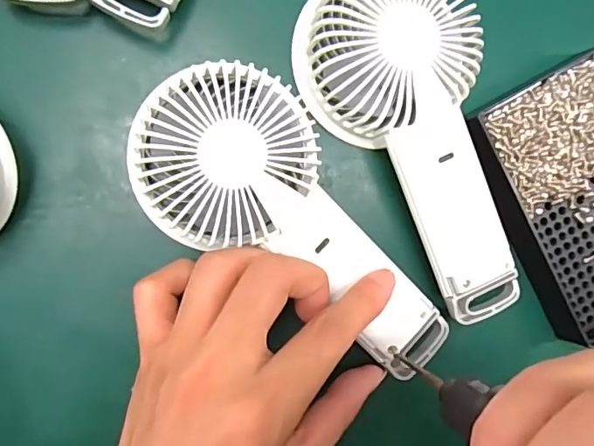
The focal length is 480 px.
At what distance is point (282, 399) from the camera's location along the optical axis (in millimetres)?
171

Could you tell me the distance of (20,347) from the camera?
0.745ft

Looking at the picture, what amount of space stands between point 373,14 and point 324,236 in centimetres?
10.1

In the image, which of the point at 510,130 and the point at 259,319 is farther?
the point at 510,130

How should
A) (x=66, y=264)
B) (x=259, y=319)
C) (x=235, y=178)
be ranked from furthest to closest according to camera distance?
(x=66, y=264) → (x=235, y=178) → (x=259, y=319)

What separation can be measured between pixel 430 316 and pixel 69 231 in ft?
0.592

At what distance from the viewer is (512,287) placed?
0.251 meters

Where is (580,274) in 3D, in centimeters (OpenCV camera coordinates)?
(15.4, 2.8, 26.2)

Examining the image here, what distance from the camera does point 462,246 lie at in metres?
0.238

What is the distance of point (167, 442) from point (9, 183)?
0.130 m

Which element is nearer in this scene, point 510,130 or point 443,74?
point 443,74

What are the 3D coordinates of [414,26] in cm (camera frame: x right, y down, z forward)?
(5.2, -8.7, 21.4)

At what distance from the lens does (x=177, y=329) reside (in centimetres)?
19.6

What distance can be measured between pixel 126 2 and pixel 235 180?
0.095 m

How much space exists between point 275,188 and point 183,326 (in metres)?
0.069

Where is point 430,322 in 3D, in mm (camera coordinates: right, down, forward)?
(67, 50, 244)

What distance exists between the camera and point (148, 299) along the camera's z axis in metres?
0.205

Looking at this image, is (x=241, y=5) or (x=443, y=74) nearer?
(x=443, y=74)

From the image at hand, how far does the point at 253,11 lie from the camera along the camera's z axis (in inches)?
10.06

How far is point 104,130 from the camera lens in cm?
23.5

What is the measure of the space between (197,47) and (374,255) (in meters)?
0.138

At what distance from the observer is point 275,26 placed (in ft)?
0.860

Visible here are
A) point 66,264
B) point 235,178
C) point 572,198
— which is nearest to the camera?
point 235,178
